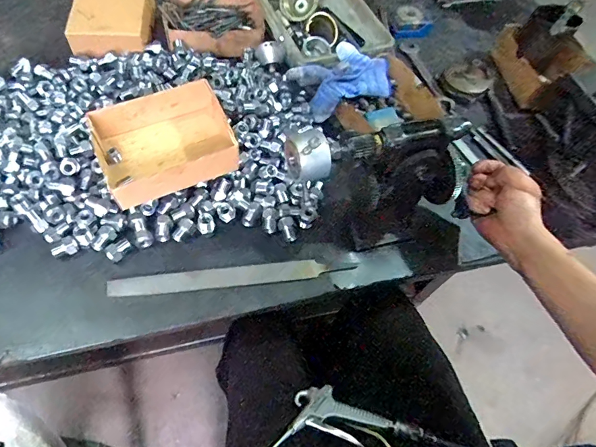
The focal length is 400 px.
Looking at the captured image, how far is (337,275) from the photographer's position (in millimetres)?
516

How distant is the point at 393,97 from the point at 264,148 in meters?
0.265

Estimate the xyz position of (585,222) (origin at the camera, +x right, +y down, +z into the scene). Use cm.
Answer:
(42.9, -0.1, 64.4)

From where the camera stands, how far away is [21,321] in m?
0.419

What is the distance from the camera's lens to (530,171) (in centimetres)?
66.8

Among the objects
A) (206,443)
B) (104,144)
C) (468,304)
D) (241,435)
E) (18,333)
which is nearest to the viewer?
(18,333)

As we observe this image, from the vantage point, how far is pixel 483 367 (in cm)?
111.3

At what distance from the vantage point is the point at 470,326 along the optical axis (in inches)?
46.00

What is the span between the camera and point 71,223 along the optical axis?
1.503ft

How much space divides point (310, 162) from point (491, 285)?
941 mm

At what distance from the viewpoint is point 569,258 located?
45.4 centimetres

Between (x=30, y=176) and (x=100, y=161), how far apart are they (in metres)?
0.093

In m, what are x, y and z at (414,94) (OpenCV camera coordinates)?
(0.191, -0.215, 0.682)

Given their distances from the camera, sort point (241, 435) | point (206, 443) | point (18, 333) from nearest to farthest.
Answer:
point (18, 333)
point (241, 435)
point (206, 443)

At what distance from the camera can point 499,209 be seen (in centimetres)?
49.7

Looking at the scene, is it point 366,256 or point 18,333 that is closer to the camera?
point 18,333

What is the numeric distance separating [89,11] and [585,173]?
0.793m

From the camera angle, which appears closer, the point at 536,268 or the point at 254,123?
the point at 536,268

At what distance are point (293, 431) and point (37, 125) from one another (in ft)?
1.780

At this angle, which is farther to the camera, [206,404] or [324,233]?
[206,404]

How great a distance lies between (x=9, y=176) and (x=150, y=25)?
14.12 inches

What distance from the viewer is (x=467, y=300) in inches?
45.91

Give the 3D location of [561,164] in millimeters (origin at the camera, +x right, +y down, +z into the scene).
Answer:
(391, -88, 636)
